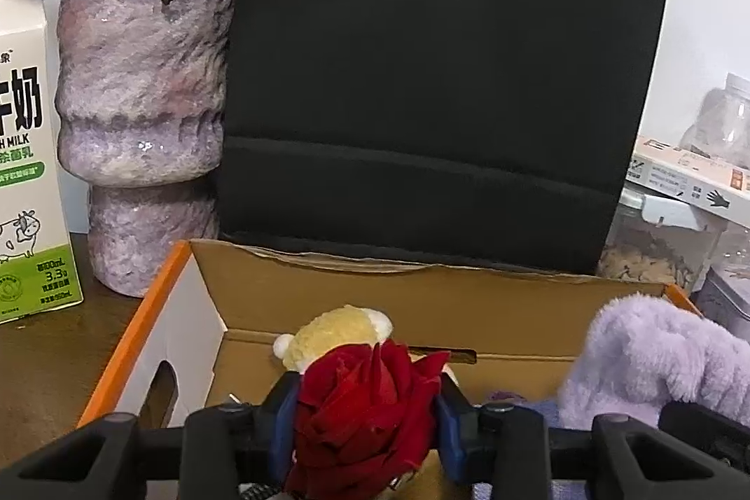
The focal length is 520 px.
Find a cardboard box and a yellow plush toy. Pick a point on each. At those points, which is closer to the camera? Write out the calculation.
Cardboard box: at (208, 321), depth ≈ 30.9 cm
Yellow plush toy: at (348, 325), depth ≈ 27.0 cm
Depths: 27.0 < 30.9
Closer: yellow plush toy
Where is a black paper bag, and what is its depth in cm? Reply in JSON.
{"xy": [445, 27], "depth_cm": 27.3}
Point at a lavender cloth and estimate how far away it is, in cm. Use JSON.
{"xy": [648, 353], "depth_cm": 15.2}
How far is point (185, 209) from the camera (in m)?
0.35
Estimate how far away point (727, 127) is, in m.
0.37
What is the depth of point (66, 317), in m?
0.33
